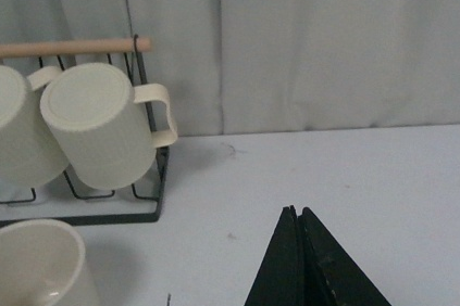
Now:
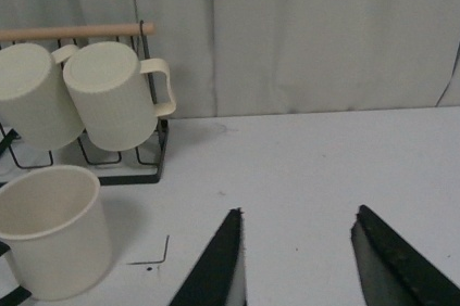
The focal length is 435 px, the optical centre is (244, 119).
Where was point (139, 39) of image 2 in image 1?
[134, 55]
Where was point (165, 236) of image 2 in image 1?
[166, 295]
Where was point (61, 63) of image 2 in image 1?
[39, 90]
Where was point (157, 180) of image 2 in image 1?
[156, 218]
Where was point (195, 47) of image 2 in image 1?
[199, 60]
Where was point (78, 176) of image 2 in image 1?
[59, 234]
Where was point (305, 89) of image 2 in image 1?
[324, 105]
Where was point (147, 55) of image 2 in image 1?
[143, 76]
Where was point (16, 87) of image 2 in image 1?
out of view
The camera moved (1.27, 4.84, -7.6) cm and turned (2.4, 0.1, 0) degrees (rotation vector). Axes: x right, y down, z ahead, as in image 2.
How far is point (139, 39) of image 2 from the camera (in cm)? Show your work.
In image 1: (134, 55)
Lens distortion: small
Without the rotation = (134, 55) rotated by (-2.4, -0.1, 0) degrees = (134, 73)
Parallax in y = 73 − 39 = 34 px
Pixels from centre = 73 − 119 = -46 px
Depth = (focal length × move down − pixels from centre × move ahead) / parallax = (435 × 4.84 − (-46) × (-7.6)) / 34 = (2105.4 − 349.6) / 34 = 1755.8 / 34 = 51.6 cm
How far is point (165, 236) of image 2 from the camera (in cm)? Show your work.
In image 1: (166, 295)
Lens distortion: small
Without the rotation = (166, 295) rotated by (-2.4, -0.1, 0) degrees = (164, 317)
Parallax in y = 317 − 236 = 81 px
Pixels from centre = 317 − 119 = 198 px
Depth = (focal length × move down − pixels from centre × move ahead) / parallax = (435 × 4.84 − 198 × (-7.6)) / 81 = (2105.4 − (-1504.8)) / 81 = 3610.2 / 81 = 44.6 cm
